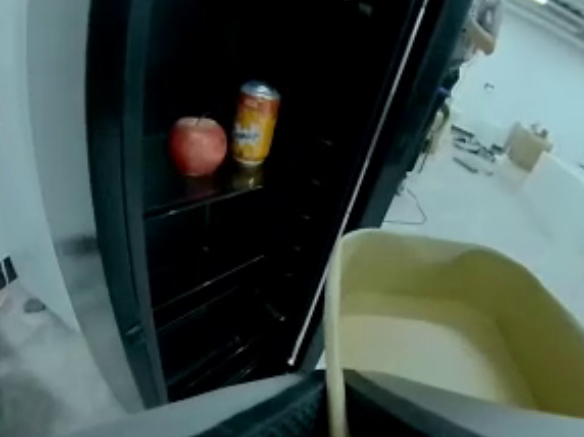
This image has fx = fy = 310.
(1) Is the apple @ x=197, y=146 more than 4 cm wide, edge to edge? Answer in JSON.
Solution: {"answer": true}
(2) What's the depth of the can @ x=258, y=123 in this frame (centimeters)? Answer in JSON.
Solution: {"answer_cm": 43.4}
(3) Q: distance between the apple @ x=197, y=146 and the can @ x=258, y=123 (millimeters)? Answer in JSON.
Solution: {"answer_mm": 107}
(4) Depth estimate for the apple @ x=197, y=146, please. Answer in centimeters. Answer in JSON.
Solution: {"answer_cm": 36.1}
